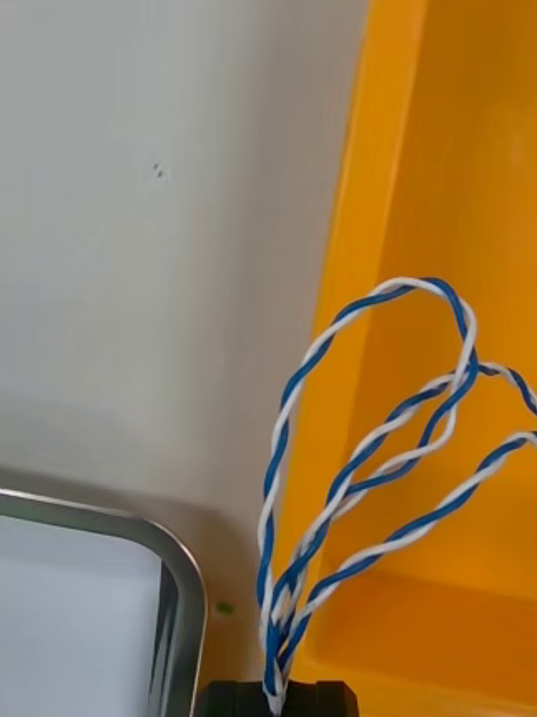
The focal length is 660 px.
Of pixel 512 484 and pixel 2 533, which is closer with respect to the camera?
pixel 512 484

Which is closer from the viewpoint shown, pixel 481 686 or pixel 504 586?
pixel 481 686

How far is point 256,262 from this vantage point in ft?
0.888

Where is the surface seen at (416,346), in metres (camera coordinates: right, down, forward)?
(0.061, -0.005, 0.268)

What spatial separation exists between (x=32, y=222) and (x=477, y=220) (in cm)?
18.2

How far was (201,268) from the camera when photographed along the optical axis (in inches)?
10.77

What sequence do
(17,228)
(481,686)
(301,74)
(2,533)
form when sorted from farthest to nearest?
1. (2,533)
2. (17,228)
3. (301,74)
4. (481,686)

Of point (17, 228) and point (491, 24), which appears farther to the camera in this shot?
point (17, 228)

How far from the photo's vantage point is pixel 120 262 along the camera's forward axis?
27.7 centimetres

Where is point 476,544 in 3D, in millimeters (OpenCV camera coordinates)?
(90, 81, 279)

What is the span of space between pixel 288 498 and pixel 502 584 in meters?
0.127

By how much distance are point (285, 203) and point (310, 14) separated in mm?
71

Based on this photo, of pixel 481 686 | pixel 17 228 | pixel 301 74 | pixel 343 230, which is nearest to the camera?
pixel 343 230

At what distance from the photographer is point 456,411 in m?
0.271

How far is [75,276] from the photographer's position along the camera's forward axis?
28.0 cm

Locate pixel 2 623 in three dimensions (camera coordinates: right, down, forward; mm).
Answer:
(-127, 126, 309)

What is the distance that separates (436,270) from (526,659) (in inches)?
6.11

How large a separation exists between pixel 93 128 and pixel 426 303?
152 millimetres

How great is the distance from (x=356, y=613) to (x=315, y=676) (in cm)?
3.9

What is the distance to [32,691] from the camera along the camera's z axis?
1.030 ft

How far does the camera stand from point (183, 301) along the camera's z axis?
0.908 ft

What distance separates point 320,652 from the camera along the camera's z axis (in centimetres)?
23.2

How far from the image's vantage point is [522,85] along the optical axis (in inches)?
9.76
